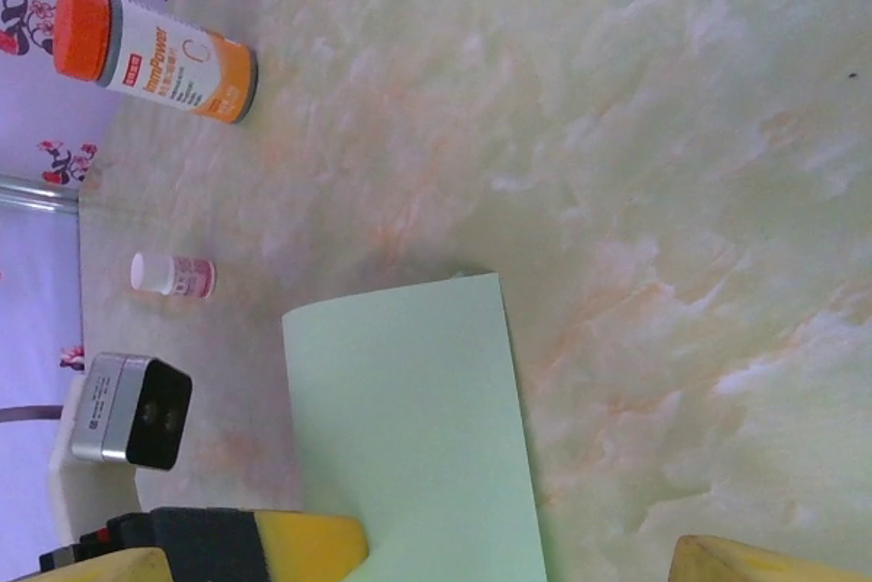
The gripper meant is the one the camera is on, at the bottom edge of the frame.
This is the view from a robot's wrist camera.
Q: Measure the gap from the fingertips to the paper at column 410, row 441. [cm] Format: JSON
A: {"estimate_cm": 12.2}
